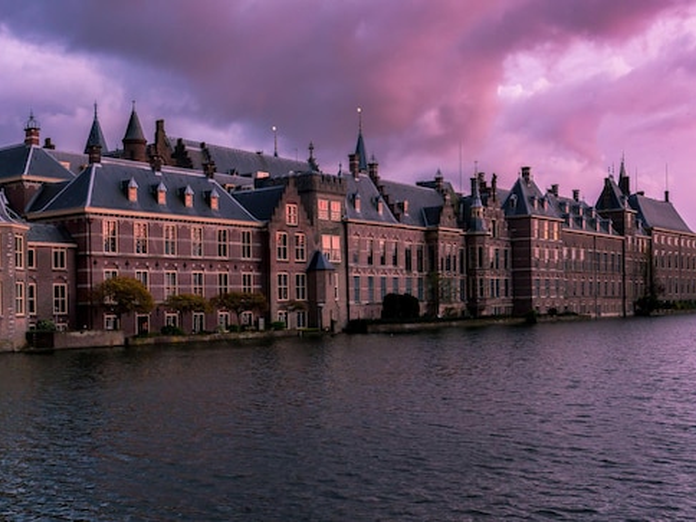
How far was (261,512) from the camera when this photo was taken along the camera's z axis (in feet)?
59.8

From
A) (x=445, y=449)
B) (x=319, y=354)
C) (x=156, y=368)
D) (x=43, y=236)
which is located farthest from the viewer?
(x=43, y=236)

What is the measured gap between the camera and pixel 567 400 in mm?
33214

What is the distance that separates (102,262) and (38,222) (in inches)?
267

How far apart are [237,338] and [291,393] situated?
36731 mm

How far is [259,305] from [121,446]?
51.5m

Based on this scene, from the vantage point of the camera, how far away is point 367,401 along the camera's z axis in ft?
108

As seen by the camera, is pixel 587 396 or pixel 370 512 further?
pixel 587 396

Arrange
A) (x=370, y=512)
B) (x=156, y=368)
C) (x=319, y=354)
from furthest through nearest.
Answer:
(x=319, y=354) > (x=156, y=368) > (x=370, y=512)

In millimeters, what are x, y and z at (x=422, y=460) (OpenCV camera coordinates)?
(1781, 4810, 22842)

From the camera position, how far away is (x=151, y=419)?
29.1 m

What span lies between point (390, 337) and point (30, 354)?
1206 inches

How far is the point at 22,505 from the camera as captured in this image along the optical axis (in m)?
18.9

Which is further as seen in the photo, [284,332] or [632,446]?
[284,332]

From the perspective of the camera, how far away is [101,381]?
39.5 m

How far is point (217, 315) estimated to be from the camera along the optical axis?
76100 millimetres

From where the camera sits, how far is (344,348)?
6110 cm

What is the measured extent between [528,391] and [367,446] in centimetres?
1290

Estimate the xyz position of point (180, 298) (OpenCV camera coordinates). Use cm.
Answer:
(-1238, 276, 6988)

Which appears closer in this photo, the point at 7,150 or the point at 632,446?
the point at 632,446

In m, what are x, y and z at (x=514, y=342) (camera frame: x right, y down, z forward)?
(11.62, 5.74, 66.56)

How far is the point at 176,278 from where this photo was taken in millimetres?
73057

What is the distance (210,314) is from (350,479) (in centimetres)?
5542
